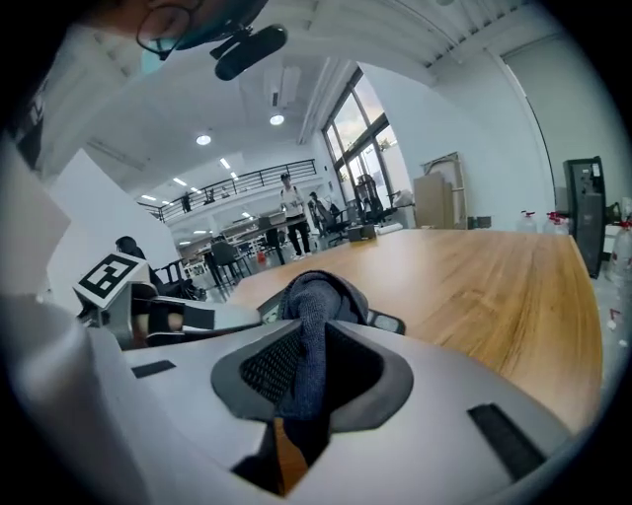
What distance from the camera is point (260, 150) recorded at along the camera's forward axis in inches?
202.65

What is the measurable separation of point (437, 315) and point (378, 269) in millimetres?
241

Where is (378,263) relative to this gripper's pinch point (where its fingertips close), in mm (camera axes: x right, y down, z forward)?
(211, -5, 359)

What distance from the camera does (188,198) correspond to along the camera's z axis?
492.8cm

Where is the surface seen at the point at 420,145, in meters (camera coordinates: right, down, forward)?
(1.774, -1.776, 1.932)

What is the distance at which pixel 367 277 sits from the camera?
0.395 meters

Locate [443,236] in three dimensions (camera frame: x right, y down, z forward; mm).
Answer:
(522, -53, 500)

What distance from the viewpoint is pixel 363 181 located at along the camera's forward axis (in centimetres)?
227.7

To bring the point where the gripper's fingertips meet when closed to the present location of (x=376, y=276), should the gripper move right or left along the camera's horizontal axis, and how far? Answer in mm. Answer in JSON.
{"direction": "right", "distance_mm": 171}

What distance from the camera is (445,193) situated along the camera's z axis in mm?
1745

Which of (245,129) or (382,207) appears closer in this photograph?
(382,207)

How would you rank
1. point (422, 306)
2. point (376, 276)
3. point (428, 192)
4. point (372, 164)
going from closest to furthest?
point (422, 306) → point (376, 276) → point (428, 192) → point (372, 164)

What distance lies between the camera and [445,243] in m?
0.432

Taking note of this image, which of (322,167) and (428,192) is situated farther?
(322,167)

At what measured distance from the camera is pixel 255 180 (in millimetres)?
5423

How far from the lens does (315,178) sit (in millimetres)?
5862

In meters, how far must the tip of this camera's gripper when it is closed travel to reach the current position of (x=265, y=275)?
0.685

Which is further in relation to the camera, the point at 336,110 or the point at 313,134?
the point at 313,134

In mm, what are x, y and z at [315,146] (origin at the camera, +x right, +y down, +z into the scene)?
(-37, -4176, 5353)

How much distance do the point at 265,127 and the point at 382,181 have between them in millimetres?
4766

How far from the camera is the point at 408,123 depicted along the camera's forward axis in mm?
1913

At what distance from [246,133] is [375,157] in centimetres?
475.5

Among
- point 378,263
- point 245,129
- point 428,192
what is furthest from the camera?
point 245,129

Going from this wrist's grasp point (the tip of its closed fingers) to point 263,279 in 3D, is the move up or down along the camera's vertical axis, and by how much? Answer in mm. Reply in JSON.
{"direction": "down", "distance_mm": 91}

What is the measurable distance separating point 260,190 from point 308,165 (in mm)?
2305

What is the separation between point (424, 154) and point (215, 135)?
6.366 metres

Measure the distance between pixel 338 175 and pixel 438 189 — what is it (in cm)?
398.3
